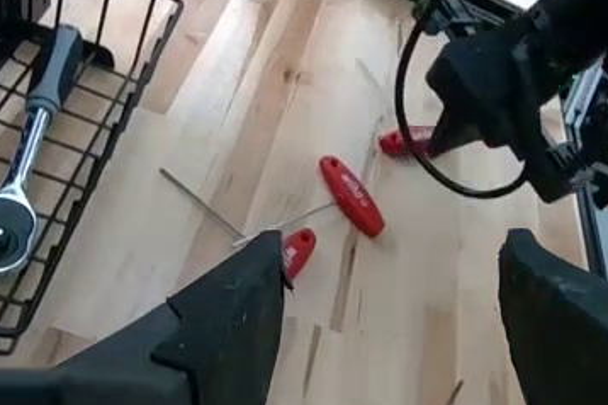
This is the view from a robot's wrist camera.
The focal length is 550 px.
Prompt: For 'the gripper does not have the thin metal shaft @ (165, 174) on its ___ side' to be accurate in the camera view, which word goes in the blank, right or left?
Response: Right.

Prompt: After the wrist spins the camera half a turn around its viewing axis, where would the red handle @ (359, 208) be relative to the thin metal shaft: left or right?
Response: Left.

